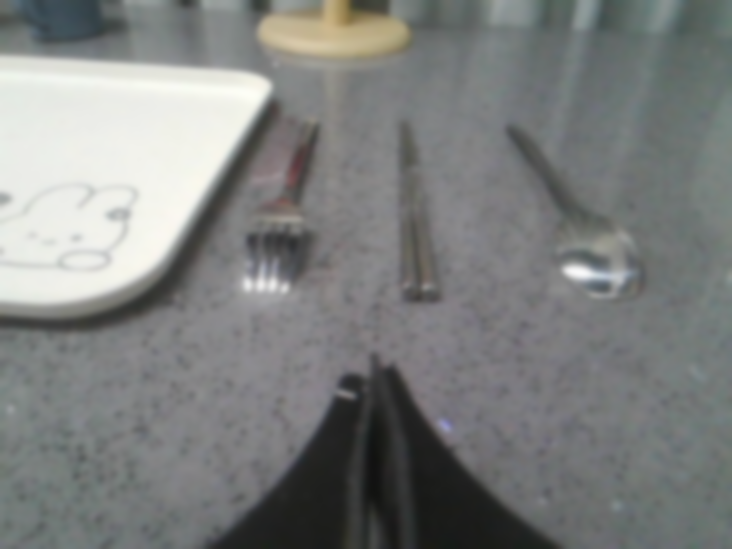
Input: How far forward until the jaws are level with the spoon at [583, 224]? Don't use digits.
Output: sixteen centimetres
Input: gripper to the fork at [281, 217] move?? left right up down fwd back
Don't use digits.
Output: left: four centimetres, up: zero centimetres and forward: fourteen centimetres
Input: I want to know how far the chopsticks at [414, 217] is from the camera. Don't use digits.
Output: twenty-seven centimetres
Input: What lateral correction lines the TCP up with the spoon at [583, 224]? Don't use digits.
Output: right: ten centimetres
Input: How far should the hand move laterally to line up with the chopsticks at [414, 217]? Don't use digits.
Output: right: two centimetres
